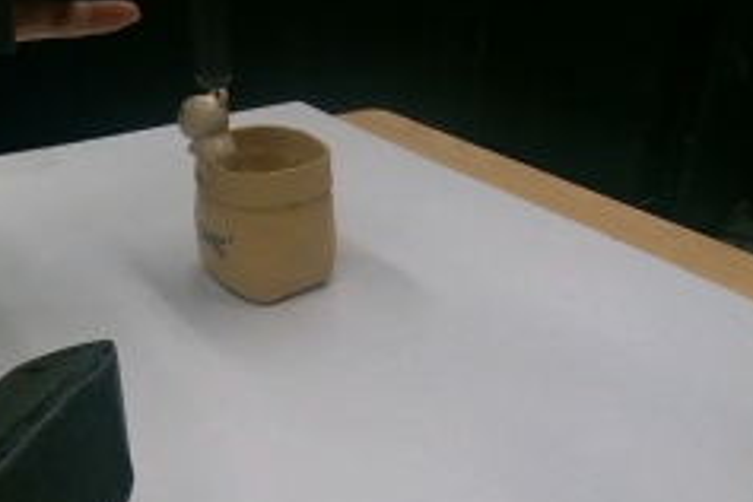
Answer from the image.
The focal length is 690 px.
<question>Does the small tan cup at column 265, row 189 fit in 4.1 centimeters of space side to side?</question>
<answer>no</answer>
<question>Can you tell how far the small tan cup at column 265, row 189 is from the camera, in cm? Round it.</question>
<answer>34</answer>
